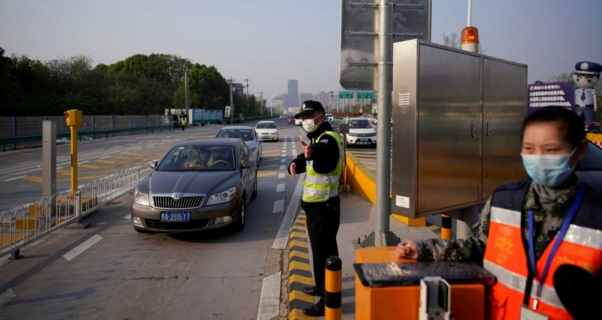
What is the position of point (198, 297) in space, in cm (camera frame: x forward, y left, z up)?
(468, 113, -153)

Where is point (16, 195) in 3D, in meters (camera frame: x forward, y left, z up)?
(10.81, 7.29, -0.91)

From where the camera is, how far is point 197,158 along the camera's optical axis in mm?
8164

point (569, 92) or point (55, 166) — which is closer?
point (55, 166)

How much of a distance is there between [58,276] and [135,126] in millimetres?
37923

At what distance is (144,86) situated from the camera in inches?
2256

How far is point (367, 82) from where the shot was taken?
492 centimetres

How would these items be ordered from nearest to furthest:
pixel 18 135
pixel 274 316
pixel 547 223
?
1. pixel 547 223
2. pixel 274 316
3. pixel 18 135

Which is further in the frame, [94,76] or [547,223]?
[94,76]

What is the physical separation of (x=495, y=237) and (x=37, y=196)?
11.7 metres

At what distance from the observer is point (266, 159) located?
60.7 feet

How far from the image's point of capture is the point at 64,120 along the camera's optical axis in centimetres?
2973

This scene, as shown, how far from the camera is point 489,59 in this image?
195 inches

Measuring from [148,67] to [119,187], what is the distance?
71.0 meters

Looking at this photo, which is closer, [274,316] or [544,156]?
[544,156]

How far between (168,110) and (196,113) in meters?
4.42

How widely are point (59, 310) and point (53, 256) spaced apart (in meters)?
2.00

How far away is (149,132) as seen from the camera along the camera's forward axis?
44188mm

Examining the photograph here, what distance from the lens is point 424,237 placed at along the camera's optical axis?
650cm

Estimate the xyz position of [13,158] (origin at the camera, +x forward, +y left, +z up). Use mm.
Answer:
(19703, 13420, 77)

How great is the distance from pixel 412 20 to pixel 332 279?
3.01 meters

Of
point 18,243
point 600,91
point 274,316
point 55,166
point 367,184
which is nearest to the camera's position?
point 274,316

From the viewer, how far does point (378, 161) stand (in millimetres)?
4590
